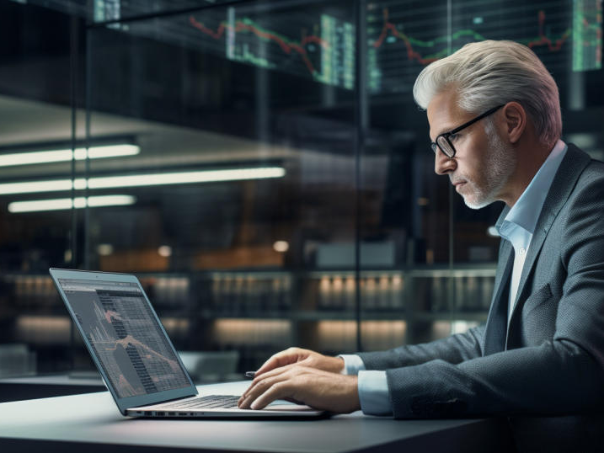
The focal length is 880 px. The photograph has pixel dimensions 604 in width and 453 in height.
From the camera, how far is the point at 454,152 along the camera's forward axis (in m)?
1.48

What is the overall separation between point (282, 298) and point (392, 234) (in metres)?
2.19

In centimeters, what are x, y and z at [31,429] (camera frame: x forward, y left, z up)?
(108, 33, -25)

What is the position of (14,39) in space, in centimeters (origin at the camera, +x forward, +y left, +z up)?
(611, 197, 128)

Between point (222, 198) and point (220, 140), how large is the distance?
57cm

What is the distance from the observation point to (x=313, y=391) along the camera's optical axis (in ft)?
3.74

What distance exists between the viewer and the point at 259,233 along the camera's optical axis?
28.3 feet

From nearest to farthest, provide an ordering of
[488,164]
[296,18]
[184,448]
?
[184,448]
[488,164]
[296,18]

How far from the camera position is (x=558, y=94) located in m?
1.50

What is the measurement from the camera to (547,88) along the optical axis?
145 centimetres

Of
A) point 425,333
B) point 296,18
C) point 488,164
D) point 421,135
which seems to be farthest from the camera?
point 421,135

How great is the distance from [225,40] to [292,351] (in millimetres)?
3490

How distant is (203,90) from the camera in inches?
296

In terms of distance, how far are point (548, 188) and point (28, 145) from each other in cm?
599

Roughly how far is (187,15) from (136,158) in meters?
2.59

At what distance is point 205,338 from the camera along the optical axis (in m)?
7.63

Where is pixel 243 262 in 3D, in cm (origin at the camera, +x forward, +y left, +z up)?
(839, 55, -34)

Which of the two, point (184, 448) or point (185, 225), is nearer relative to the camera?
point (184, 448)

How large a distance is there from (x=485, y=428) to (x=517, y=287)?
0.28 metres

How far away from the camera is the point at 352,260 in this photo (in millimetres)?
7368

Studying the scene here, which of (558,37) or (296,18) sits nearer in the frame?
(558,37)

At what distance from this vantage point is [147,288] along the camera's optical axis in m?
7.28
